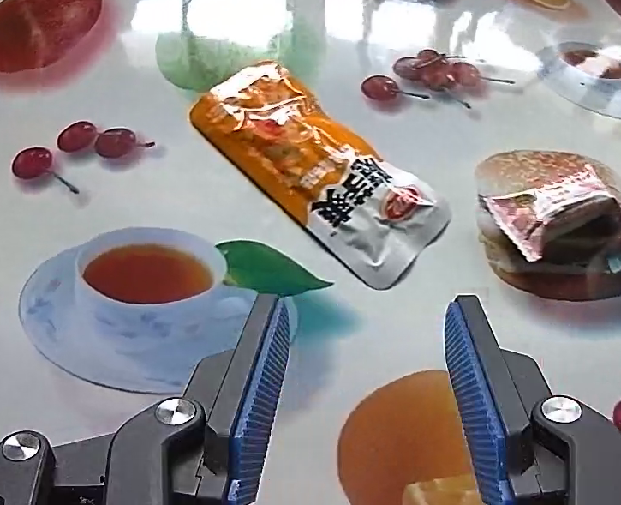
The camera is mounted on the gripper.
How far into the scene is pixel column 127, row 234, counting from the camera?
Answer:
Its depth is about 20.8 cm.
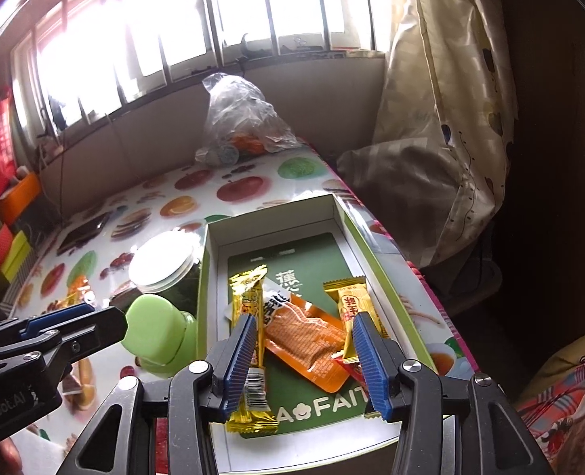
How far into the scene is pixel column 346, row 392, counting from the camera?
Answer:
Its depth is about 14.5 cm.
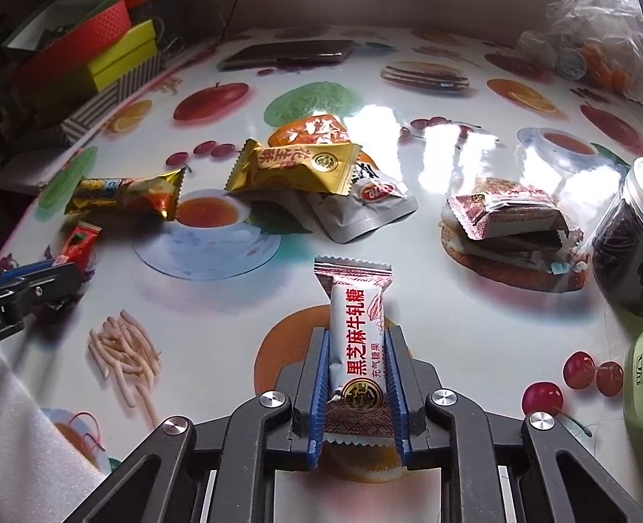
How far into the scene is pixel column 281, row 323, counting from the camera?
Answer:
Its depth is about 14.2 cm.
